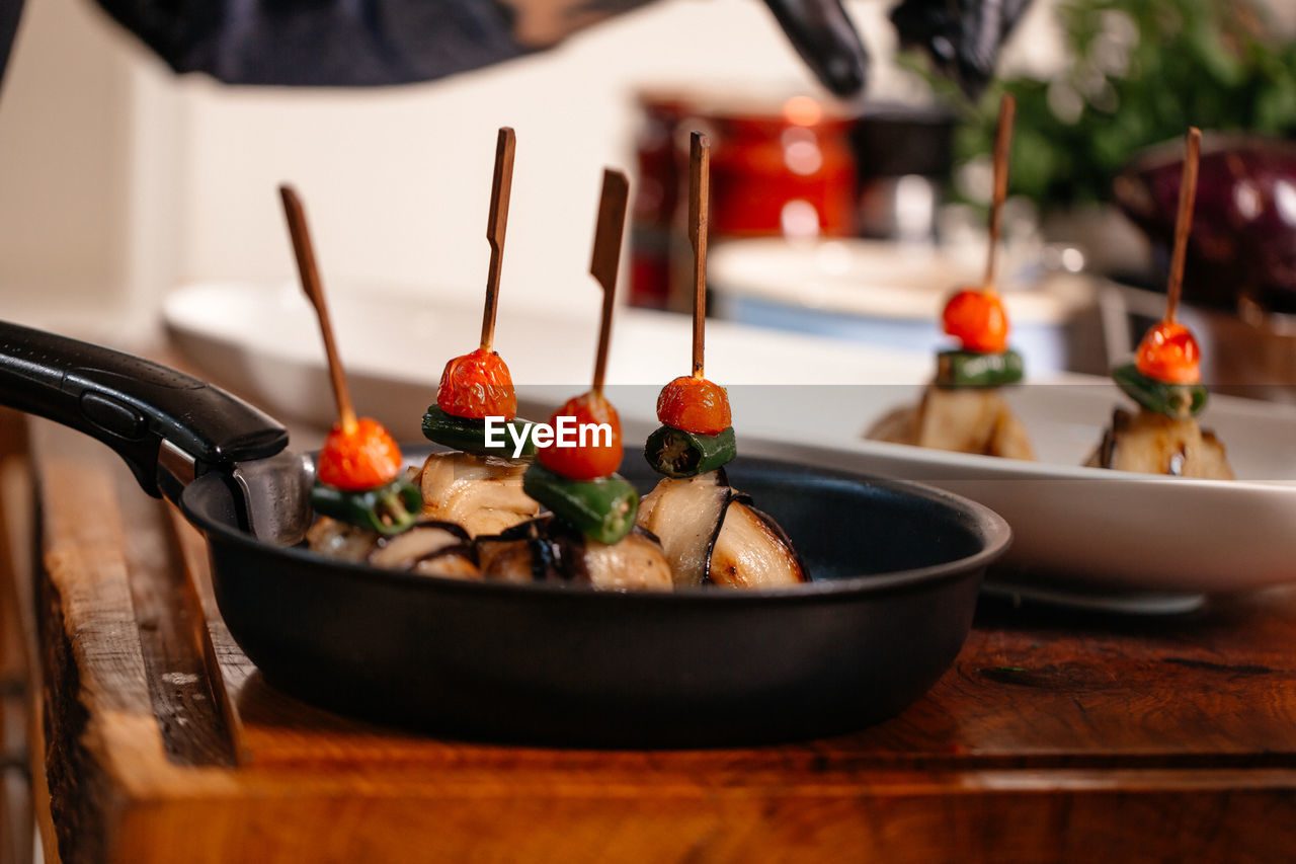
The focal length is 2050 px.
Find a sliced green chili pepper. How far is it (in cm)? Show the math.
Location: (586, 502)
Endpoints: (522, 479), (634, 519)
Size in the image = sqrt((634 - 522)**2 + (519 - 479)**2) = 119 px
Actual size ~ 3.3 cm
Distance = focal length * actual size / size in the image = 2050 * 3.3 / 119 = 56.8 cm
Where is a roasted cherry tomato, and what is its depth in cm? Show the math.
Location: (593, 442)
Endpoints: (569, 477), (601, 396)
Size in the image = sqrt((601 - 569)**2 + (477 - 396)**2) = 87 px
Actual size ~ 2.5 cm
Distance = focal length * actual size / size in the image = 2050 * 2.5 / 87 = 58.9 cm
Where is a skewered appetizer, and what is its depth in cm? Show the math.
Location: (702, 456)
Endpoints: (694, 133), (721, 583)
Size in the image = sqrt((721 - 694)**2 + (583 - 133)**2) = 451 px
Actual size ~ 13.9 cm
Distance = focal length * actual size / size in the image = 2050 * 13.9 / 451 = 63.2 cm
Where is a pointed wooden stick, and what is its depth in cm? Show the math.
Location: (318, 301)
Endpoints: (287, 184), (351, 430)
Size in the image = sqrt((351 - 287)**2 + (430 - 184)**2) = 254 px
Actual size ~ 6.9 cm
Distance = focal length * actual size / size in the image = 2050 * 6.9 / 254 = 55.7 cm
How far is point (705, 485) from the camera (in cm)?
64.0
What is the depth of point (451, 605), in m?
0.545
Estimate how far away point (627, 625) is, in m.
0.544
